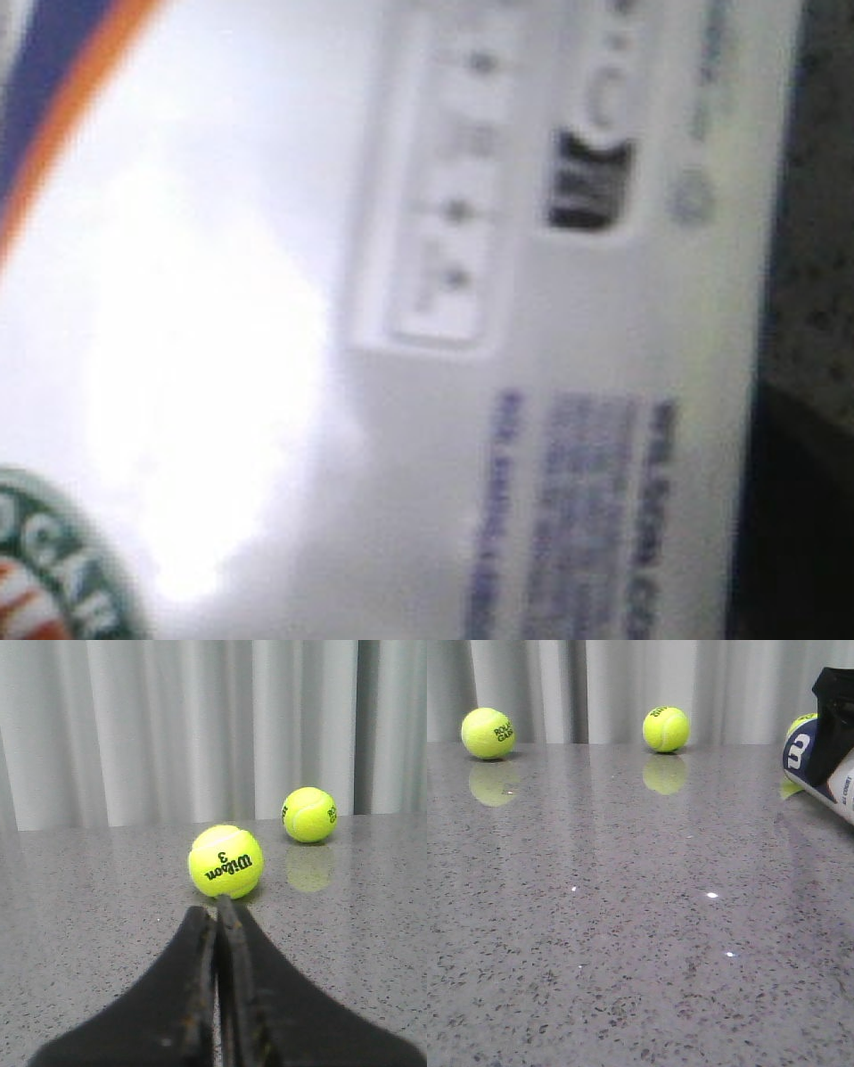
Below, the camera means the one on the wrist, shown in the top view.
From where the fingers are now, what move reaches the can at pixel [399, 222]? Give all three directions. I need it in inches.

0.1 inches right; 1.6 inches up; 1.1 inches back

